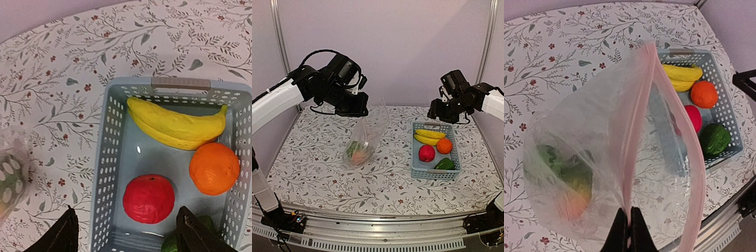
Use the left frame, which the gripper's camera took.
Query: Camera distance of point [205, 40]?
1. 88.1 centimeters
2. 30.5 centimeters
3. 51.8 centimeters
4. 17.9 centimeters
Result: 2. 30.5 centimeters
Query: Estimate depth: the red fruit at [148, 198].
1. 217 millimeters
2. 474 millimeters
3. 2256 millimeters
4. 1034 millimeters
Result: 1. 217 millimeters
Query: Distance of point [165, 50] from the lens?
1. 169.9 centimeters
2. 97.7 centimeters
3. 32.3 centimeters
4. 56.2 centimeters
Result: 3. 32.3 centimeters
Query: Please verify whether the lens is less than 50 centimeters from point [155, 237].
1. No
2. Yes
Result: 2. Yes
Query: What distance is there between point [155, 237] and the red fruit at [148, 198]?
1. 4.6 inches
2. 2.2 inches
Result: 1. 4.6 inches
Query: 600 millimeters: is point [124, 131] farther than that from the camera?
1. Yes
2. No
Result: 2. No
